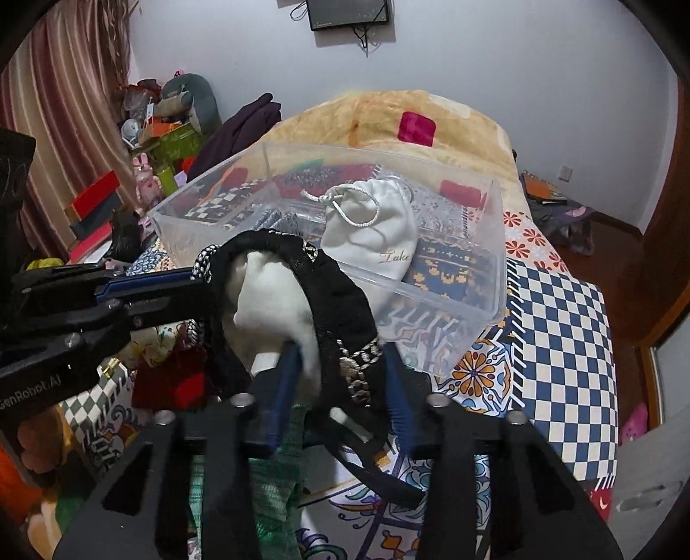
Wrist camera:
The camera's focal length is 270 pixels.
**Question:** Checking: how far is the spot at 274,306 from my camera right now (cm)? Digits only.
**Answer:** 11.0

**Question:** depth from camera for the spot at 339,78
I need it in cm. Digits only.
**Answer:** 109.9

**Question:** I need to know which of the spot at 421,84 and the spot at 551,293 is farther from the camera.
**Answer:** spot at 421,84

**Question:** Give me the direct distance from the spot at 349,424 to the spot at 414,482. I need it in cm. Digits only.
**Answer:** 5.9

